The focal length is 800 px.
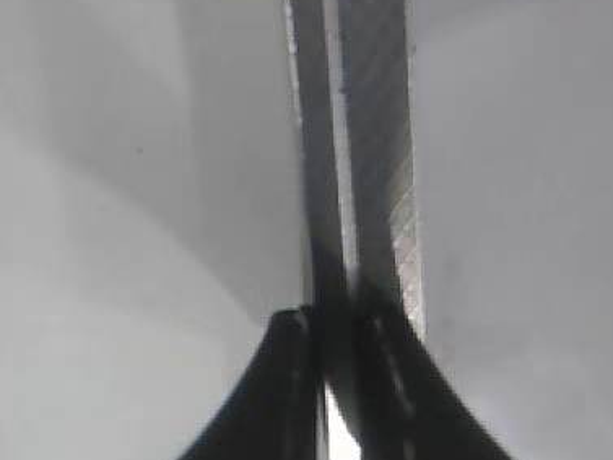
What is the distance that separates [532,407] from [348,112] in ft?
0.209

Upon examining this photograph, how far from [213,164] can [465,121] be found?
0.041 m

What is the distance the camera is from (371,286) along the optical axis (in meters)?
0.130

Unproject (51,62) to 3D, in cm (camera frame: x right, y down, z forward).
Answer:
(-4.0, -2.6, 12.5)

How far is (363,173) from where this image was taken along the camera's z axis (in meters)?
0.123

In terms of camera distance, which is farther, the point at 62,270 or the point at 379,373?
the point at 62,270

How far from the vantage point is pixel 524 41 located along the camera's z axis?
117mm

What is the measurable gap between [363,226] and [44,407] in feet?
0.227

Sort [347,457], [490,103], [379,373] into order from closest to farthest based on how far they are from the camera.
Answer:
[379,373] < [490,103] < [347,457]

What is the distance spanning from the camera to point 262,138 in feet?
0.416

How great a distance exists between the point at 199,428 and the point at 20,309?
0.039m

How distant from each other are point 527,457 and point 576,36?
7.6 cm

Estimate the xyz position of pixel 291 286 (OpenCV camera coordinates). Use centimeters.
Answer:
(-0.2, 1.0, 13.8)

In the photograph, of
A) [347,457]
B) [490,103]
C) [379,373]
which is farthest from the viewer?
[347,457]

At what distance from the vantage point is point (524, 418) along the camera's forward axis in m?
0.145

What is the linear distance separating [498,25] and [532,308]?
0.049 meters

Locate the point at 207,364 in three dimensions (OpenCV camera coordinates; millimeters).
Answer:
(-18, 24, 146)

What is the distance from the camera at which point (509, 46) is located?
117 millimetres

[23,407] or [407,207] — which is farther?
[23,407]

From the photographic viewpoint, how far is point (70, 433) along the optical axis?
6.01 inches

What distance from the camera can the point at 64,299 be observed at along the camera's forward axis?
0.465ft

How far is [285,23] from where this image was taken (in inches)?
4.65

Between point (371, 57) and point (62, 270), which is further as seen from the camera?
point (62, 270)
